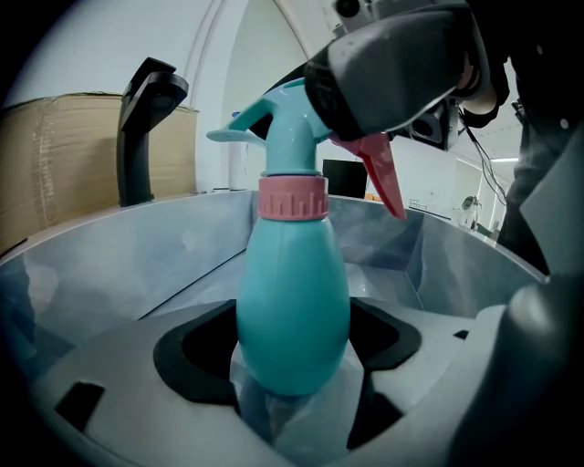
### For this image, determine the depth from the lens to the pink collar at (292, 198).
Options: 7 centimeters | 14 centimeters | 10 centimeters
7 centimeters

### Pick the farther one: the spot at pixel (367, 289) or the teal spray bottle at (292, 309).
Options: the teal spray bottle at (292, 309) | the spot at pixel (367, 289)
the spot at pixel (367, 289)

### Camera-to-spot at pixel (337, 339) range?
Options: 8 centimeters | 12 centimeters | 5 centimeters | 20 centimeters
8 centimeters

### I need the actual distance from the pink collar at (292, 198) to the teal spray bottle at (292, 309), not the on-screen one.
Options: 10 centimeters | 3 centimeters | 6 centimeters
6 centimeters

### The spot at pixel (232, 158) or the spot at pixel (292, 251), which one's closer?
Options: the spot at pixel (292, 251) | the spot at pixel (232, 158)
the spot at pixel (292, 251)

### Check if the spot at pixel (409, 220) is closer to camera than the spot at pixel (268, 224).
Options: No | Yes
No

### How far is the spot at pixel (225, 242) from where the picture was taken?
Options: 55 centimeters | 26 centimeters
26 centimeters

